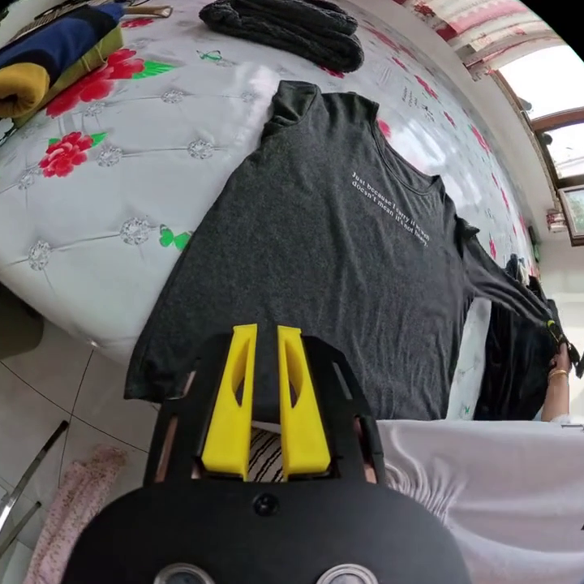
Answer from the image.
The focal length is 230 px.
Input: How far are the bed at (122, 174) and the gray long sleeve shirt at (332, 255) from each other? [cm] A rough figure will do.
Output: 31 cm
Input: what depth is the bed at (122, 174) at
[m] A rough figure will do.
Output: 0.22 m
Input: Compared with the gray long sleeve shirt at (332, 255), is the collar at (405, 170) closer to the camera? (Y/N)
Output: N
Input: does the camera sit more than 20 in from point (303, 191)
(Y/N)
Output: N
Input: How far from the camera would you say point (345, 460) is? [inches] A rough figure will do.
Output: 2 in
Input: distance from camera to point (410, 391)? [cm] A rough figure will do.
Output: 37 cm
